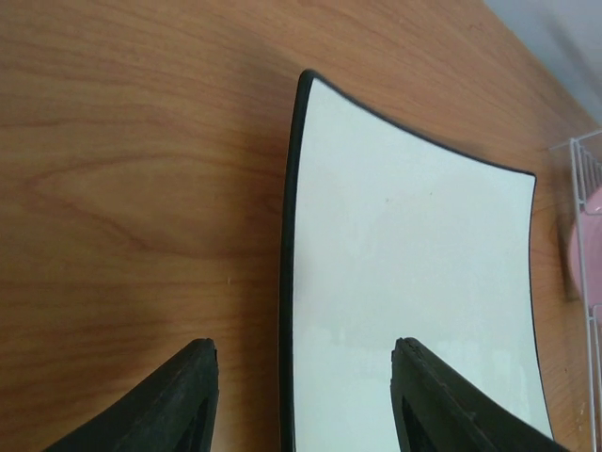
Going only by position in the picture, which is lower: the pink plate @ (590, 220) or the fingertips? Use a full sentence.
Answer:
The fingertips are lower in the picture.
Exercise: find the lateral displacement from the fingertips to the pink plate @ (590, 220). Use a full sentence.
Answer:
The lateral offset of the pink plate @ (590, 220) from the gripper fingertips is 27.5cm right.
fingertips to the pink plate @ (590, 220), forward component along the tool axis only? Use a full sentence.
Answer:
Looking down the gripper's axis, the fingertips are behind the pink plate @ (590, 220) by 24.9cm.
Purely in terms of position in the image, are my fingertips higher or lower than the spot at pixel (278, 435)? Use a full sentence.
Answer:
In the image, the fingertips appear higher than the spot at pixel (278, 435).
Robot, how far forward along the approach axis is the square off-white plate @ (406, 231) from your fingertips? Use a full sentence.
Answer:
Ignoring sideways offset, the square off-white plate @ (406, 231) is ahead of the fingertips along the gripper's pointing direction by 7.6cm.
